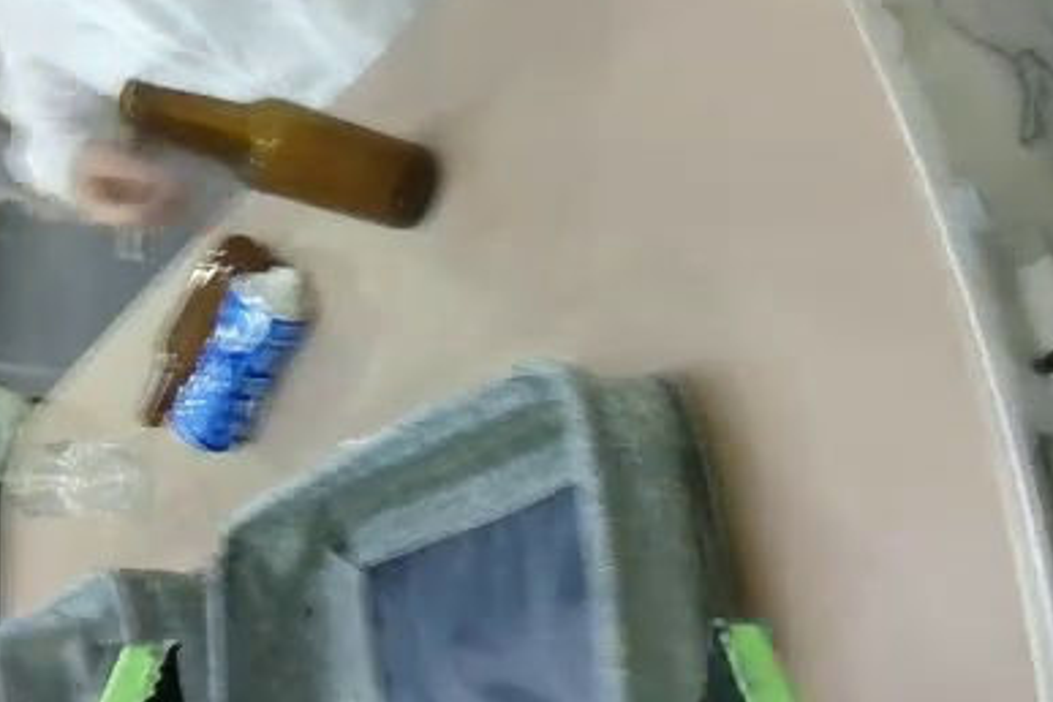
To drag the blue can at x=257, y=330 across to the brown bottle at x=289, y=151, does it go up or down in the image? -> up
Is the blue can at x=257, y=330 narrow enough to fit in the gripper, which opens to 3.1 inches? Reply YES or NO. -> YES
Is the brown bottle at x=289, y=151 too wide for the robot's fingers, which open to 2.7 inches? Reply YES or NO. -> NO
